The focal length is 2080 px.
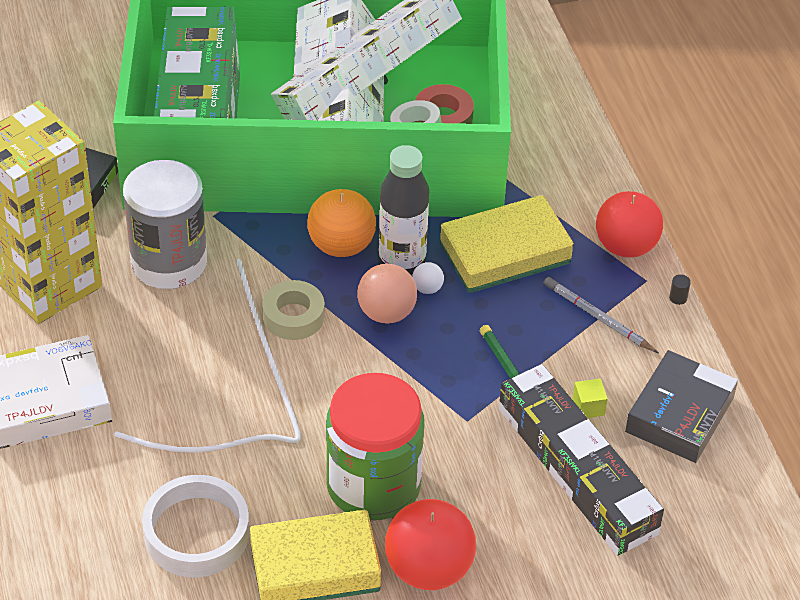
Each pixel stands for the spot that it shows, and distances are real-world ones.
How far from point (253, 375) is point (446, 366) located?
0.18m

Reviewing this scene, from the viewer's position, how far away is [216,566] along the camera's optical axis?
5.870 ft

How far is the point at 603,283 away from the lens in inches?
79.83

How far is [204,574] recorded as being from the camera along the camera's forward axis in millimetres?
1792

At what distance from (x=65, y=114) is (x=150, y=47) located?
0.12 meters

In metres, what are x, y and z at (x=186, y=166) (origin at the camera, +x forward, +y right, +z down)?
(1.964, -0.202, -0.126)

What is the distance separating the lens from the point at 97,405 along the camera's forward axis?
6.161 ft

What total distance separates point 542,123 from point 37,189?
57.5 centimetres

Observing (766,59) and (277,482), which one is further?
(766,59)

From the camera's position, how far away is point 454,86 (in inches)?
85.57

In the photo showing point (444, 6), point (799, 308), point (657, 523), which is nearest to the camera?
point (657, 523)

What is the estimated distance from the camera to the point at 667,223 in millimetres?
3351

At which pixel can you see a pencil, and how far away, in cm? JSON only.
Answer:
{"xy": [598, 314], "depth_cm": 199.1}

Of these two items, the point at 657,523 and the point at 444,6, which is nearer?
the point at 657,523

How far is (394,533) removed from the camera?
1.76 meters

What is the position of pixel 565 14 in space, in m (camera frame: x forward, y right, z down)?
(3.677, 0.293, -0.505)

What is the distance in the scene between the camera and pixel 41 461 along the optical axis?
1.87 m

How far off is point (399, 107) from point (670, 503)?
20.62 inches
